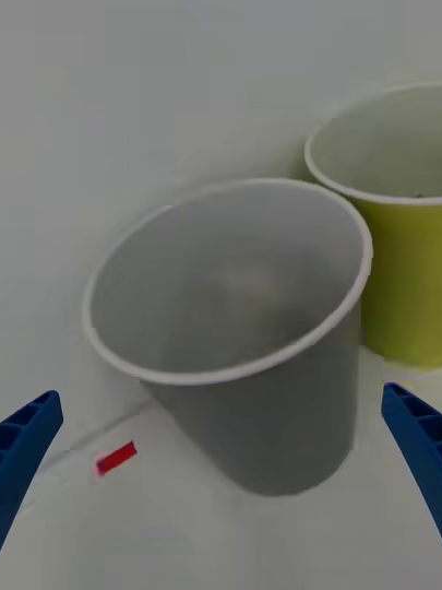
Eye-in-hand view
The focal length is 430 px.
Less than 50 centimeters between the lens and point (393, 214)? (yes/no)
Yes.

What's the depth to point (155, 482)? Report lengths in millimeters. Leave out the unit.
437

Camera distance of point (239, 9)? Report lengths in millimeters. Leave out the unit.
328

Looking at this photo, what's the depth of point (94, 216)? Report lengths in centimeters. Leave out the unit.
35.7

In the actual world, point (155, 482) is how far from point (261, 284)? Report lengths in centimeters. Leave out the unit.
22.5

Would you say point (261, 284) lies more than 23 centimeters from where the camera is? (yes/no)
Yes.

